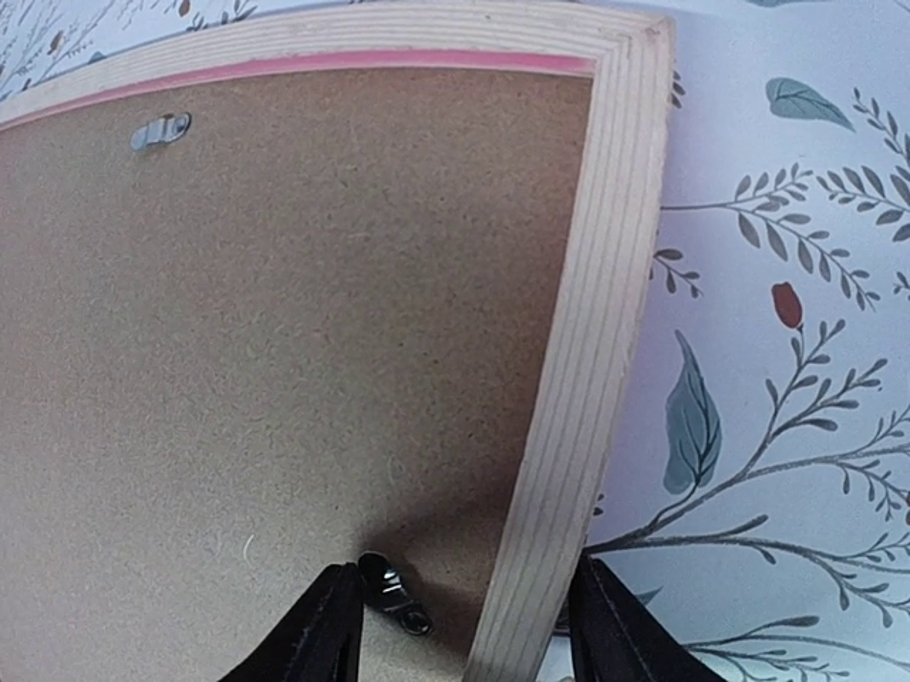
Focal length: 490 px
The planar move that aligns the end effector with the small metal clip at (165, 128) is 0.092 meters to the left and 0.094 meters up.
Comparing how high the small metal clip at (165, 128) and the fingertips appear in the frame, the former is higher.
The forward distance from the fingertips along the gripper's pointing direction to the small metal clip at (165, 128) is 0.077 meters.
